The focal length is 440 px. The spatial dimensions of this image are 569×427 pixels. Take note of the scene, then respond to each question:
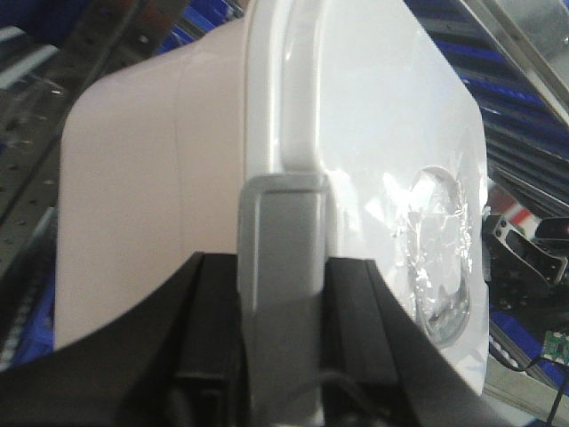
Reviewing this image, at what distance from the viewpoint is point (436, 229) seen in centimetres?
20.8

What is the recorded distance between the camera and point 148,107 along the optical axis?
15.3cm

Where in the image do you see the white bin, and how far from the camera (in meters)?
[133, 196], 0.157 meters

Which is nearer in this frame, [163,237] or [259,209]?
[259,209]

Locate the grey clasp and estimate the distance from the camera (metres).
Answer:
(281,231), 0.098 metres

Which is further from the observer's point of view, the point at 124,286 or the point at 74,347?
the point at 124,286

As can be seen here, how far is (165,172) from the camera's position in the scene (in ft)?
0.482

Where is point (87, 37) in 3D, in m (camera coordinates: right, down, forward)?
(-0.212, -0.179, 0.508)

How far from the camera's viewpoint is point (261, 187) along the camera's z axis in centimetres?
9.9

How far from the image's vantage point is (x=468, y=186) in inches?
9.64

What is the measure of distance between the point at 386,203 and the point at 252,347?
0.294ft

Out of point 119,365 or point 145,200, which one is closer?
point 119,365

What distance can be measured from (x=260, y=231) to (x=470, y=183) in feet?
0.632

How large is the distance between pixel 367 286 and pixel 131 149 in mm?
102

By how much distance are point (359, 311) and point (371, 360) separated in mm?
14

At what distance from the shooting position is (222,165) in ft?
0.437

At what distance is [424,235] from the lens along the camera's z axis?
0.199 meters

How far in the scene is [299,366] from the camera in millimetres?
98

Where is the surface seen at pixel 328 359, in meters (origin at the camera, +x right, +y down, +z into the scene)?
(0.011, 0.034, 0.092)
